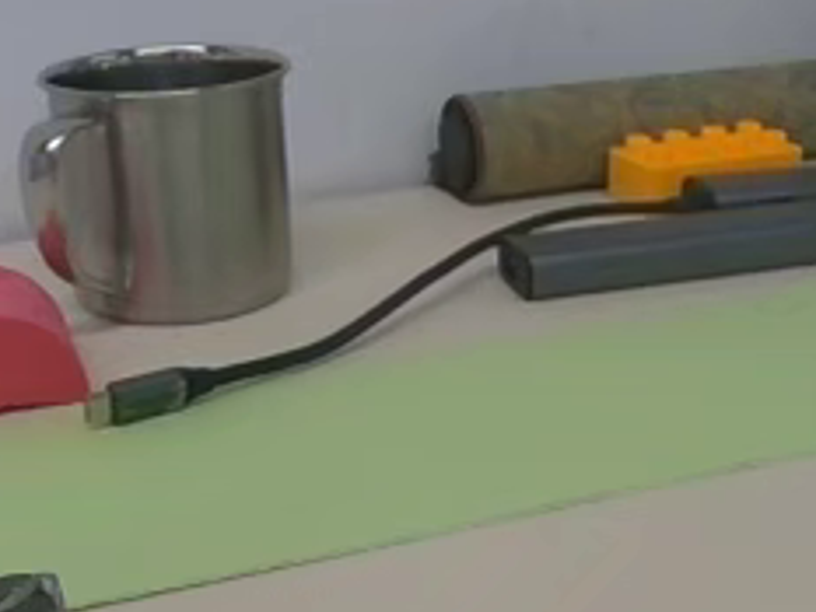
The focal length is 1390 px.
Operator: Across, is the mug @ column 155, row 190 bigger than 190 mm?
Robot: no
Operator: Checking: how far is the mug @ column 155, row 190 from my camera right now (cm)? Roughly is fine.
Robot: The mug @ column 155, row 190 sits about 43 cm away.
